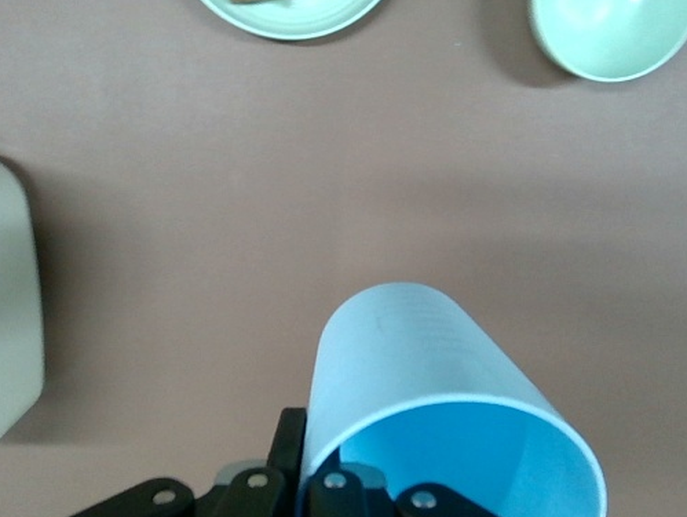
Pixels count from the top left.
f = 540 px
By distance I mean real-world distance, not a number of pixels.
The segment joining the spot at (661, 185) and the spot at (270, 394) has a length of 43.0 cm.
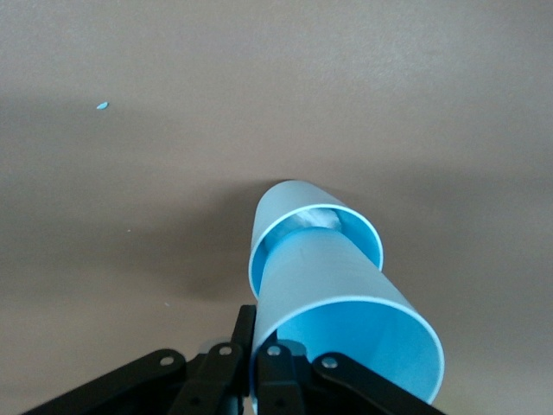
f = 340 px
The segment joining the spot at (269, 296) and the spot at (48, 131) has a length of 18.3 cm.
